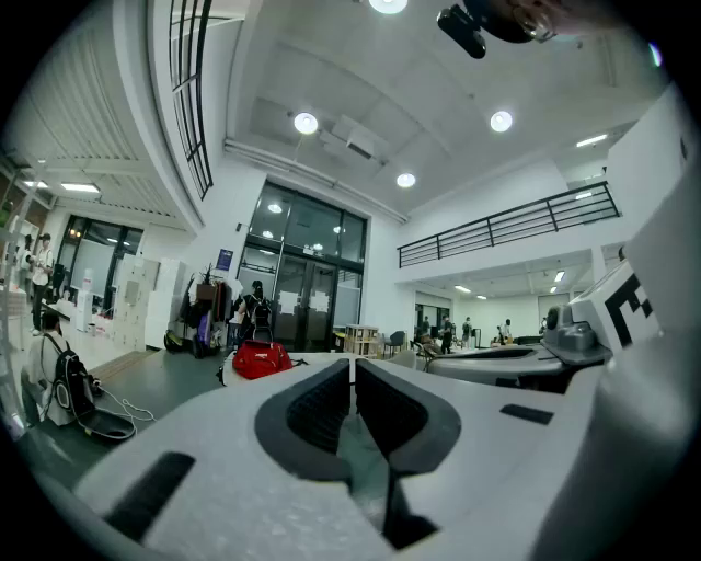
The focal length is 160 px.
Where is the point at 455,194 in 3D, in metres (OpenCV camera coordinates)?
(3.263, -2.671, 4.334)

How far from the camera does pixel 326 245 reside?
4781mm

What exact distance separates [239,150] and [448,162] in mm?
5481

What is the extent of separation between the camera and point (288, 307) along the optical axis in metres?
3.94

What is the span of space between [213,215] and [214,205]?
0.836 ft

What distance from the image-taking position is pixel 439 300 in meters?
7.11

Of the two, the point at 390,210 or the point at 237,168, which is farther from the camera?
the point at 390,210

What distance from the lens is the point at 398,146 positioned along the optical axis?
3.48m

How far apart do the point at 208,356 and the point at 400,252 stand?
6015 mm

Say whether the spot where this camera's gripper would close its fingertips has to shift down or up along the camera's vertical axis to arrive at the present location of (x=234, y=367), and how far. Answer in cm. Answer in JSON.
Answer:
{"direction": "down", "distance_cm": 44.1}

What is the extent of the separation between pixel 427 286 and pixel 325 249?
4.34 metres

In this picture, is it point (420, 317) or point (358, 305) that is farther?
point (420, 317)

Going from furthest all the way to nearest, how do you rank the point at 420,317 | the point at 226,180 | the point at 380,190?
the point at 420,317
the point at 380,190
the point at 226,180

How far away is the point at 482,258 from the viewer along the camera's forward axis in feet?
11.00

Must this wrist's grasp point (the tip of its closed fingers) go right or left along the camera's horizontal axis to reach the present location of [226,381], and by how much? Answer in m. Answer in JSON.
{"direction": "left", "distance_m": 0.620}

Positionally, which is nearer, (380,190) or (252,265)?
(252,265)

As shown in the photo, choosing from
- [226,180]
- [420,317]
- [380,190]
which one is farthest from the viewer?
[420,317]

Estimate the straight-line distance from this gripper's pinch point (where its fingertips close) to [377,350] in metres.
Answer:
3.63

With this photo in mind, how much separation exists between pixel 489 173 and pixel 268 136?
250.74 inches

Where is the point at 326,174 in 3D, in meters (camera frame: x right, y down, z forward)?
(-0.683, -3.040, 4.290)

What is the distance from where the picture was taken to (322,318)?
4372 millimetres

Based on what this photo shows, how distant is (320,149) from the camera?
12.659 ft

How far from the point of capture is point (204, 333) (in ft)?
7.30

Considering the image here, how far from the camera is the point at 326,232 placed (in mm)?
4849

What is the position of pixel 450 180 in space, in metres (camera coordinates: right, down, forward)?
(3.030, -3.022, 4.121)

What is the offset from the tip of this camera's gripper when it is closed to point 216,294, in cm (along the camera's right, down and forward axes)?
(-249.6, 21.4, 246.2)

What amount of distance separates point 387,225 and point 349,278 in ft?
8.03
